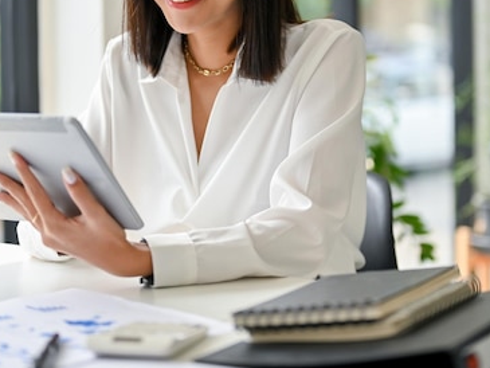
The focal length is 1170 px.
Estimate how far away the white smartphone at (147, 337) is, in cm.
136.1
